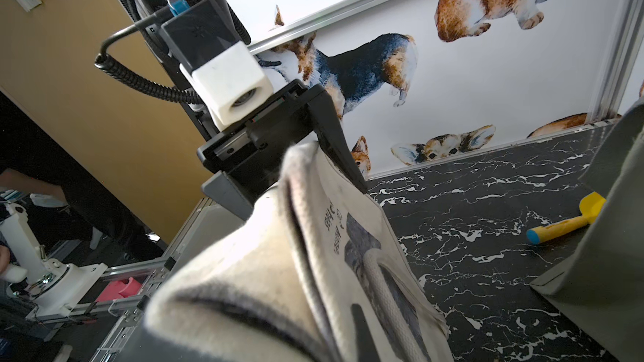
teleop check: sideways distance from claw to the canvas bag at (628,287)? My estimate is 33.3 cm to the right.
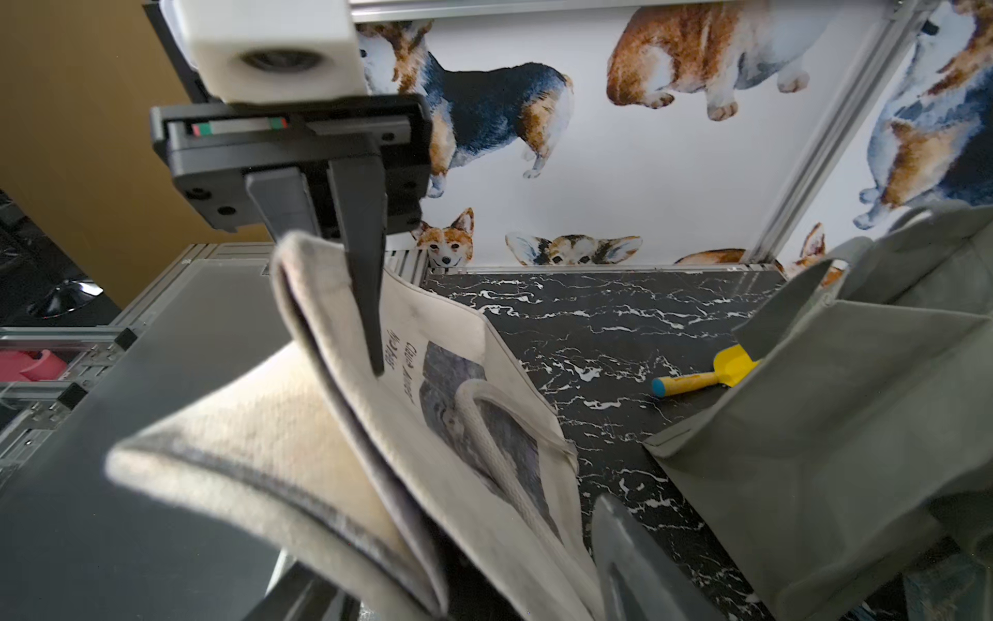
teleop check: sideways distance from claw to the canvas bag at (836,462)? My estimate is 28.4 cm to the right.
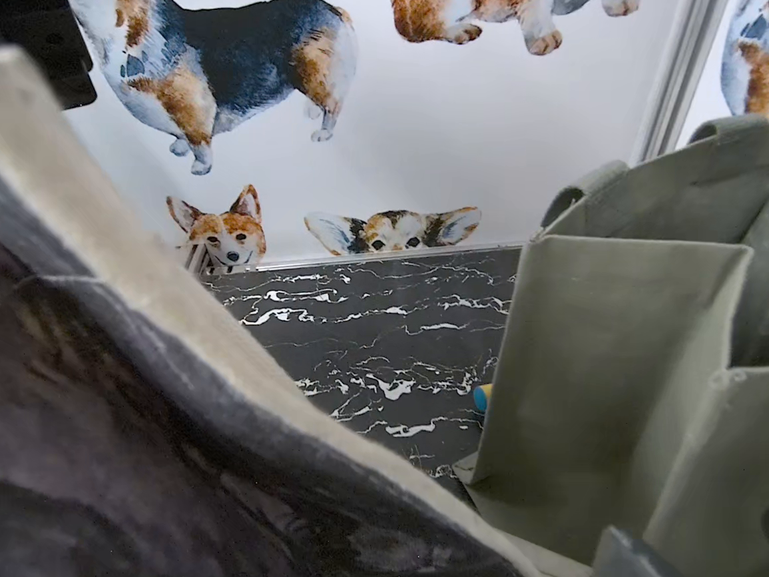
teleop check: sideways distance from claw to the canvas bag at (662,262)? My estimate is 13.5 cm to the right.
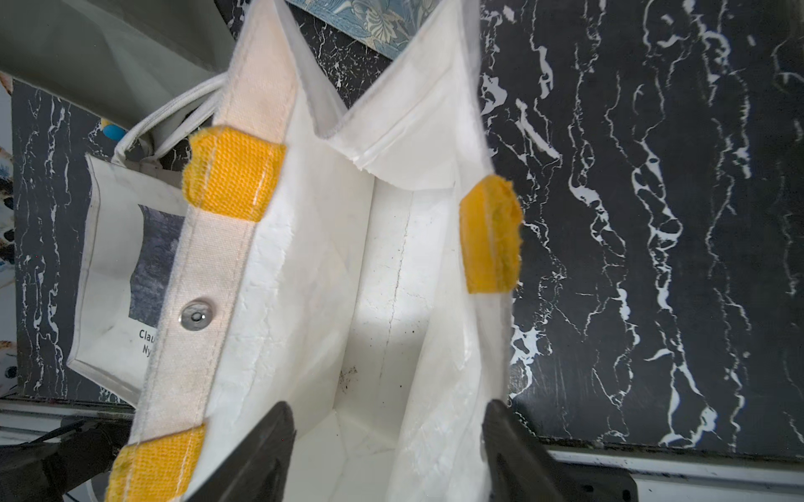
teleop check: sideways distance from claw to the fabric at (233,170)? My estimate is 7.5 cm to the left.
